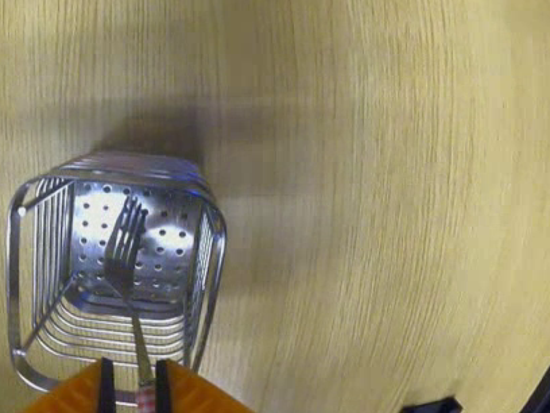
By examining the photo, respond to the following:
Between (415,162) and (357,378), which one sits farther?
(357,378)

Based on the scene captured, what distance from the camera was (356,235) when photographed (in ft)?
0.870

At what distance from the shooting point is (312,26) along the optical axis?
0.231m

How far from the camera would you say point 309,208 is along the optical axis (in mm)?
255

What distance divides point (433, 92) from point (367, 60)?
49mm

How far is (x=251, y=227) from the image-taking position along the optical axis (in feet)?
0.826

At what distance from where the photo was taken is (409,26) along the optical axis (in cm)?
24.2

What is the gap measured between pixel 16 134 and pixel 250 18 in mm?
153

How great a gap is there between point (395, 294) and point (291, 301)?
0.071 meters

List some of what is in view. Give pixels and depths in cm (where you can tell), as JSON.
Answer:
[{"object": "wire holder", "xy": [115, 267]}, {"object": "bench", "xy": [339, 92], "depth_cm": 24.3}]

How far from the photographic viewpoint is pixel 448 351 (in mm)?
307

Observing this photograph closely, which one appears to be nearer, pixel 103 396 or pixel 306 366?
pixel 103 396

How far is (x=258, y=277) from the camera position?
26.1 centimetres

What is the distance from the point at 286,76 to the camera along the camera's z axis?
235 millimetres

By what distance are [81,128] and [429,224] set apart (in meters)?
0.221

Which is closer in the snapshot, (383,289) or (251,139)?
(251,139)

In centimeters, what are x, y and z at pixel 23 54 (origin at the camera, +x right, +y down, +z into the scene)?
(-13.5, -10.0, 20.4)

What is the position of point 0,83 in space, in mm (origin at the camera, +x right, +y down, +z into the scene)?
(-151, -82, 205)
